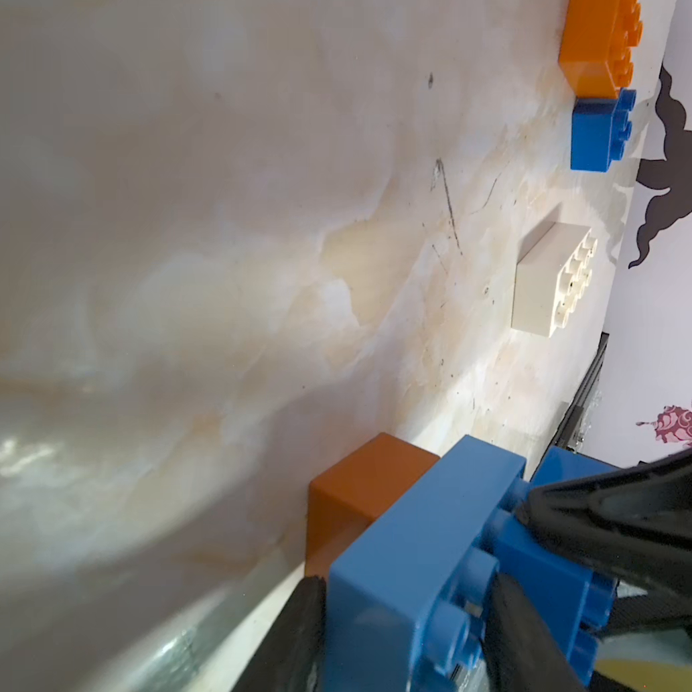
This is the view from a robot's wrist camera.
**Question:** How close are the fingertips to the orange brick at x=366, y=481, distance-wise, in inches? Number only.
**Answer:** 1.0

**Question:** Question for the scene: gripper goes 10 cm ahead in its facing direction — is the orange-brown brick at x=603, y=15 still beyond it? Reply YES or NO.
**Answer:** YES

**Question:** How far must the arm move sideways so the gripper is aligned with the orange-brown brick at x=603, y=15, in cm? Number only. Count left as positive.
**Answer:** -8.0

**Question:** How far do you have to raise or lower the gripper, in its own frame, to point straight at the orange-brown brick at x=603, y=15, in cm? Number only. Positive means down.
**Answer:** -11.8

